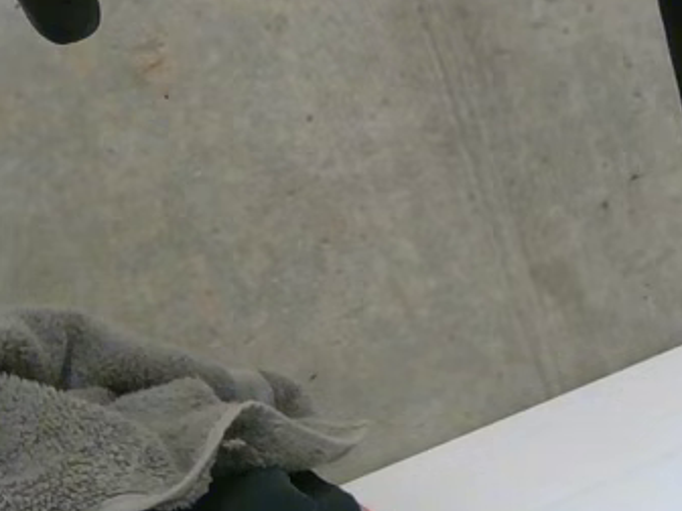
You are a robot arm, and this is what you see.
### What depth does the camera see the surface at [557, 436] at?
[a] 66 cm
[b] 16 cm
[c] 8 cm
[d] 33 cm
[a]

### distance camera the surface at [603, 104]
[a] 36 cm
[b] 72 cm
[b]

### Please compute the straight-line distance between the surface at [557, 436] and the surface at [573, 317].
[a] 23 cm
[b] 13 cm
[b]

